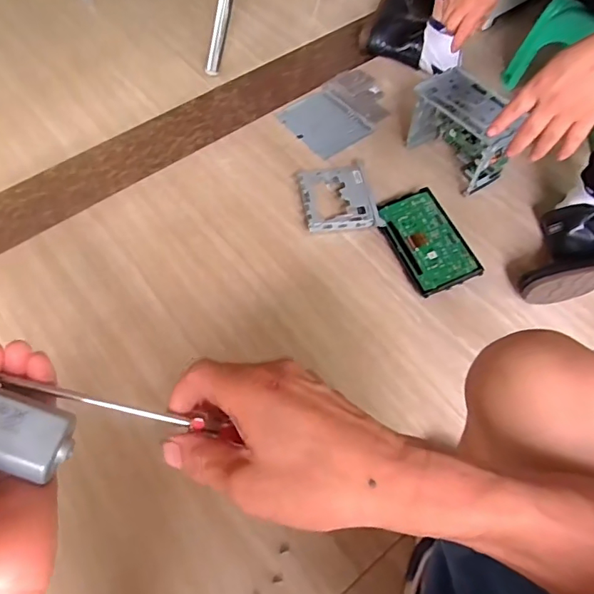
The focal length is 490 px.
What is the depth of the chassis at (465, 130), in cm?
98.6
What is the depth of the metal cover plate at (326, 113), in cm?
113.7
